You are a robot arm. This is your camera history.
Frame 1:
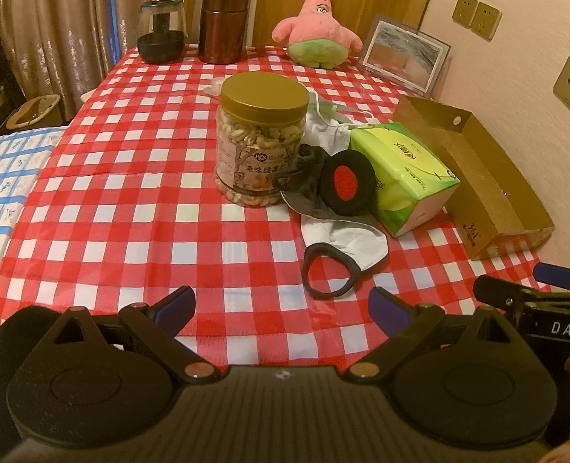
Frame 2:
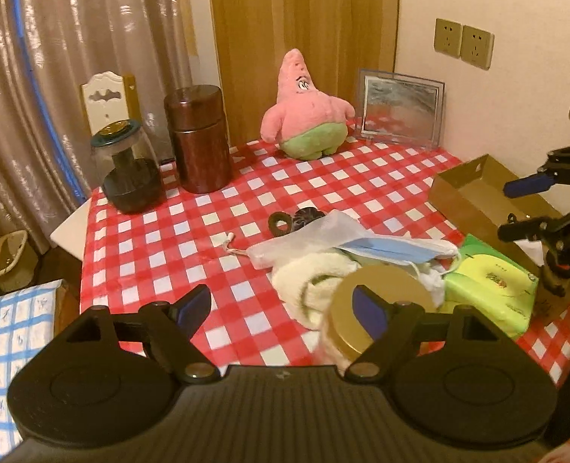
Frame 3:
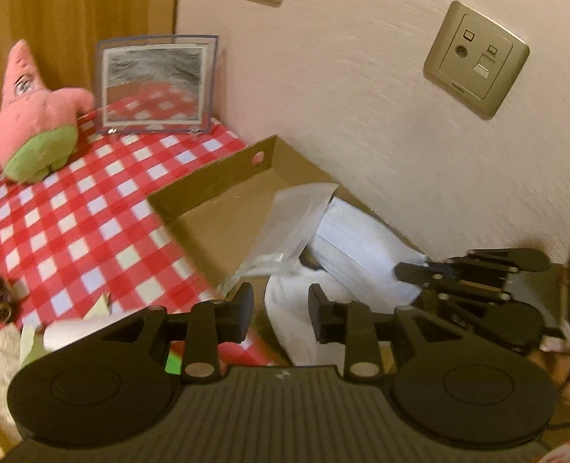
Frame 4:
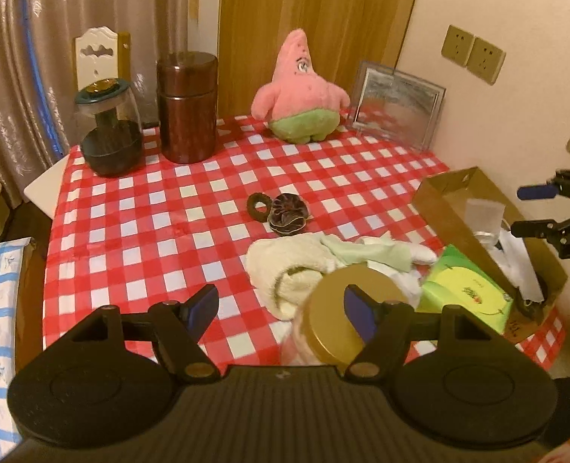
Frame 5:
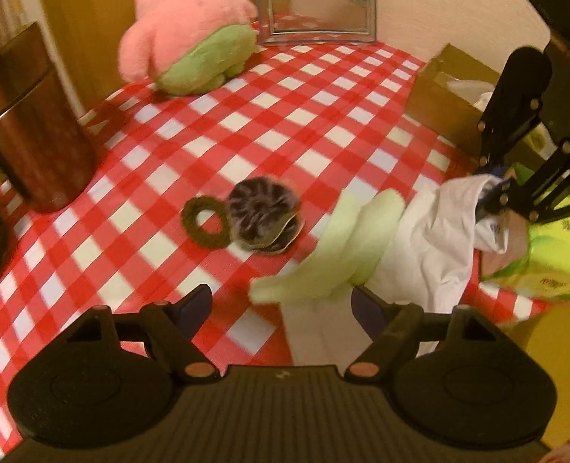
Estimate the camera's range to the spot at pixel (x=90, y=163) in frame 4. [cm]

40.6 centimetres

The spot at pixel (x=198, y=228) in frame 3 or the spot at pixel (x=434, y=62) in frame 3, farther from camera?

The spot at pixel (x=198, y=228) in frame 3

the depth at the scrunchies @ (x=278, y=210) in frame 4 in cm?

41.2 centimetres

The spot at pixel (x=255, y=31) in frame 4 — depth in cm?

47.4 centimetres

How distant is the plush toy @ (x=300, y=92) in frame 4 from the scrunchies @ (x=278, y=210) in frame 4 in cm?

24.8 centimetres

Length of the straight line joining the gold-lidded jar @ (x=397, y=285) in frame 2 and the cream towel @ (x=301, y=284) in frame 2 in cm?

11.4 centimetres

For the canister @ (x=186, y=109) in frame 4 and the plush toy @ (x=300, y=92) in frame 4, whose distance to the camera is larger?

The plush toy

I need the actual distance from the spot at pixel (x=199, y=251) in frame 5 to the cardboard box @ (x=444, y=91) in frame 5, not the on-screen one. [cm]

31.6 centimetres

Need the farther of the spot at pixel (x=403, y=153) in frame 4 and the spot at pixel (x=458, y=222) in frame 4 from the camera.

The spot at pixel (x=403, y=153) in frame 4

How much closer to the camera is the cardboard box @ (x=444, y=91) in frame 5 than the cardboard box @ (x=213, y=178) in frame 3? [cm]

9.5 centimetres

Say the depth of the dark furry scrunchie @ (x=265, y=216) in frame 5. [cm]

21.4 centimetres

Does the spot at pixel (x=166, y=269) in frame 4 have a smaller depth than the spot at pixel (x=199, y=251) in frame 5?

Nope

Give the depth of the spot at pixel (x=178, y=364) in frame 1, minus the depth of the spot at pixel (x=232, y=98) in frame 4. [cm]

-51.8 centimetres

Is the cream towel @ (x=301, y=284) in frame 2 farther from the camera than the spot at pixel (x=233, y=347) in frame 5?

Yep

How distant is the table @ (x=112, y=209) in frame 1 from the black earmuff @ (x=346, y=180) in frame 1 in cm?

28.8 centimetres

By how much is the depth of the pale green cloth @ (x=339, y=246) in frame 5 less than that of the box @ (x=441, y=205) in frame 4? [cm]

19.8 centimetres

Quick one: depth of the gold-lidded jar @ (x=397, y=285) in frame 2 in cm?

22.5 centimetres

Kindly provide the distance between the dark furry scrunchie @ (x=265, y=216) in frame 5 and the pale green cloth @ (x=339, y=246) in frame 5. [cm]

6.5 centimetres

